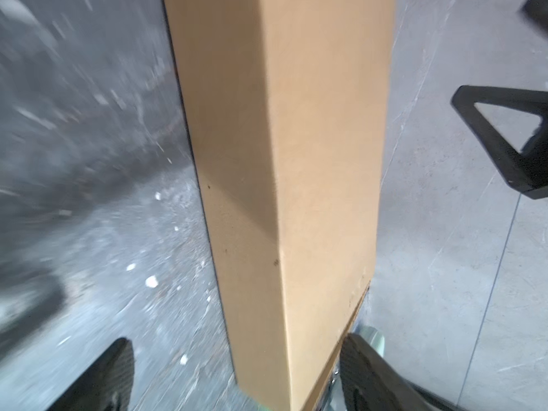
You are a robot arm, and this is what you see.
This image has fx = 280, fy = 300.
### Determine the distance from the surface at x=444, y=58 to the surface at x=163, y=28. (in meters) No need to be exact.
0.41 meters or so.

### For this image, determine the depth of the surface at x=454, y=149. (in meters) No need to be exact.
The depth is 0.43 meters.

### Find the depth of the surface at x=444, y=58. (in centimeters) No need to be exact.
I'd estimate 39 centimeters.

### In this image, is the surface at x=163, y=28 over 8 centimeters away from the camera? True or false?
True.

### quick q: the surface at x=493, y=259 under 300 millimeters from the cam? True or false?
False.

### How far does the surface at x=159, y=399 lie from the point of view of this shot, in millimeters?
143 millimeters from the camera.

